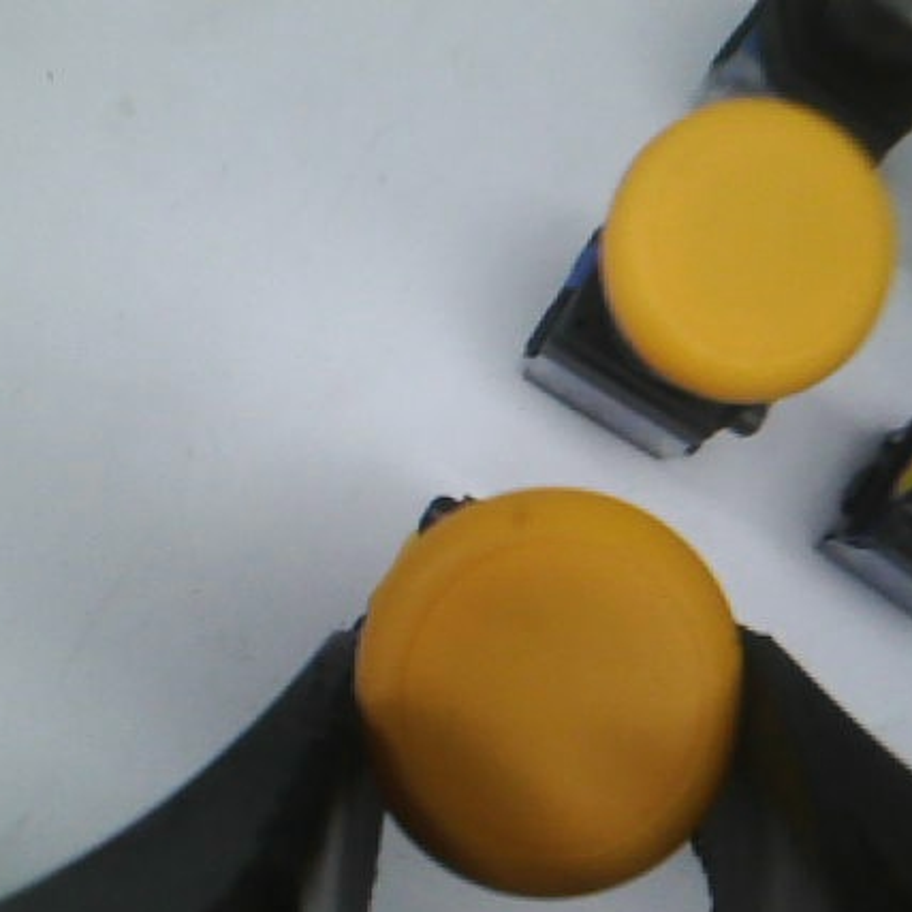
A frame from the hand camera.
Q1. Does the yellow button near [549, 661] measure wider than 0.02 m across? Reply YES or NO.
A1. YES

